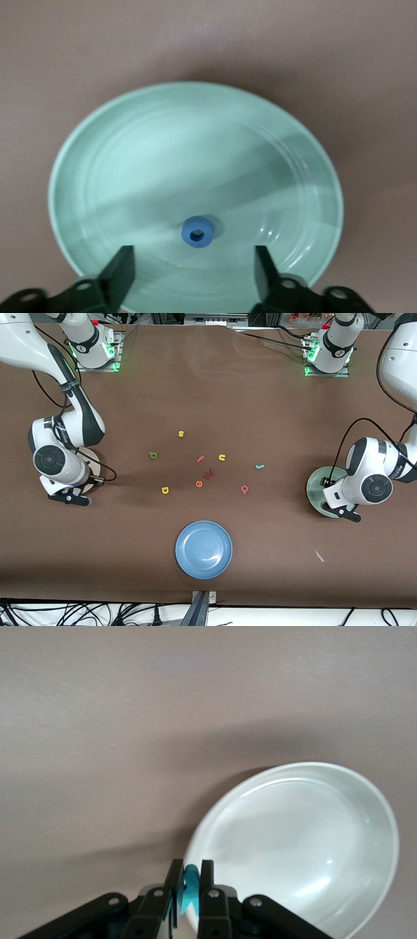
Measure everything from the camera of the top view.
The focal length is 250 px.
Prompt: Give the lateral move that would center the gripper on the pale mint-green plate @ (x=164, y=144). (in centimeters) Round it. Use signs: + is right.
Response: -2

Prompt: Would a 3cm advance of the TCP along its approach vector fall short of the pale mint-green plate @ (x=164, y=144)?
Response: No.

